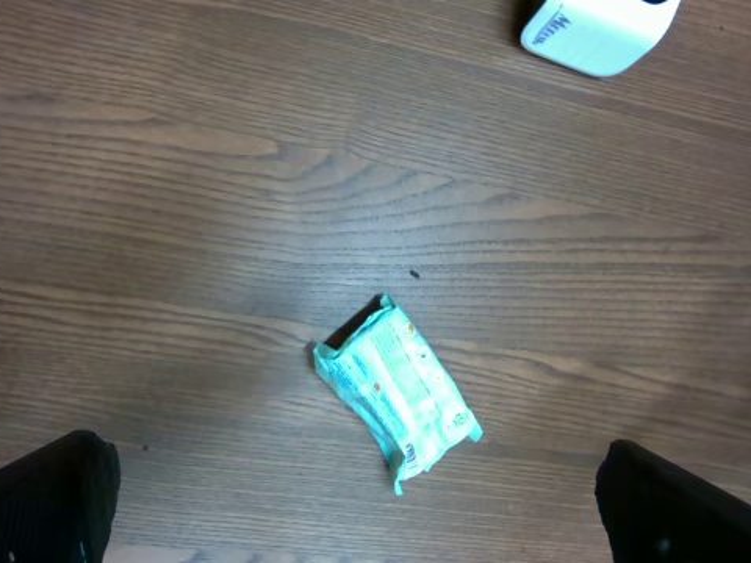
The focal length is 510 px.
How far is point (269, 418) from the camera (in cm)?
35.2
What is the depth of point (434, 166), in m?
0.377
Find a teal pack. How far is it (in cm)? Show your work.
Position in the image: (385, 374)
Edges: (354, 331), (439, 458)
Span in the image = √((439 − 354)² + (458 − 331)²) = 153 px
True span ≈ 10.9 cm
Depth = focal length × true span ÷ span in the image = 510 × 10.9 ÷ 153 = 36.3 cm
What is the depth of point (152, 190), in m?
0.338
